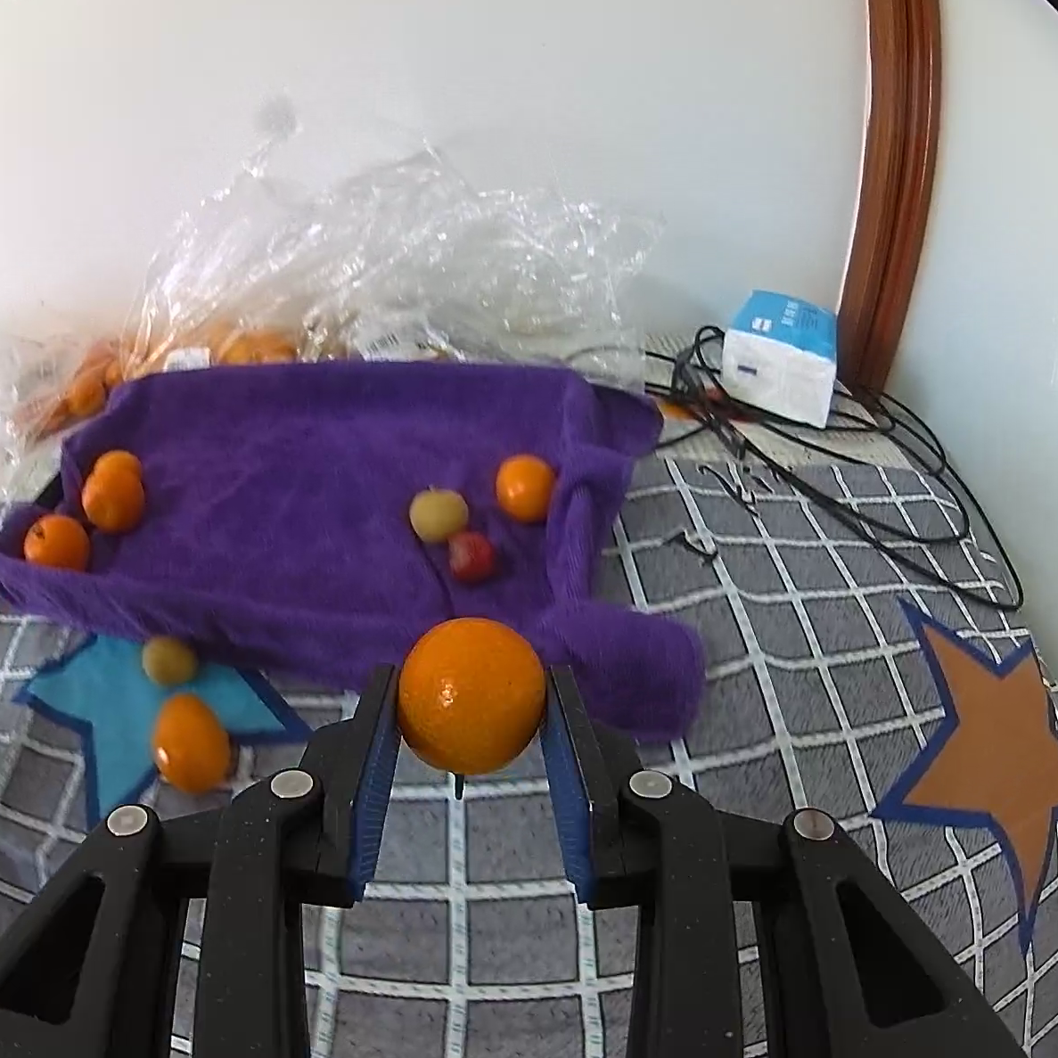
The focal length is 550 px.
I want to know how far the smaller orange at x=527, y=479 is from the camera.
26.3cm
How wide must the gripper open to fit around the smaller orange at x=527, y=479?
2.9cm
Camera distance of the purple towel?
27.1cm
